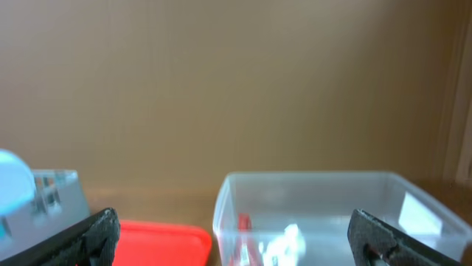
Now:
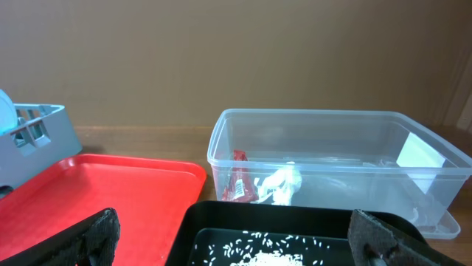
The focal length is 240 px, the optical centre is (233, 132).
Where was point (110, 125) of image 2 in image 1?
[118, 188]
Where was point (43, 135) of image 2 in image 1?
[55, 202]
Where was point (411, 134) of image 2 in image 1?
[407, 194]
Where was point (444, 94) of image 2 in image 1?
[436, 150]
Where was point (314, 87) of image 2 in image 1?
[312, 147]
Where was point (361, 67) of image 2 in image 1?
[354, 128]
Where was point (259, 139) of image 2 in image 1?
[262, 201]
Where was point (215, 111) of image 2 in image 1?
[219, 172]
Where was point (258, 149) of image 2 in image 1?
[262, 211]
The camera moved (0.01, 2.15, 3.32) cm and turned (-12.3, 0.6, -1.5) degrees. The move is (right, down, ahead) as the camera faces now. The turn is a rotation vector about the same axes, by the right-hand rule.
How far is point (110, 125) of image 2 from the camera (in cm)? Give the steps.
Same point in image 1: (118, 188)
Lens distortion: small
With the camera's turn undone = (118, 188) rotated by (12.3, -0.6, 1.5) degrees = (117, 133)
Parallax in y = 133 - 125 = 8 px, too small to triangulate
Depth ≈ 64.7 cm
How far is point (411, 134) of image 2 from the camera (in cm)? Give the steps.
Same point in image 1: (407, 194)
Lens distortion: small
With the camera's turn undone = (407, 194) rotated by (12.3, -0.6, 1.5) degrees = (397, 145)
Parallax in x = 397 - 411 = -14 px
Pixels from centre = 397 - 233 = 164 px
Depth = (focal length · move right - pixels from centre · move ahead) / parallax = (240 · 0.01 - 164 · 3.32) / (-14) = (2.4 - 544.48) / (-14) = -542.08 / (-14) = 38.7 cm
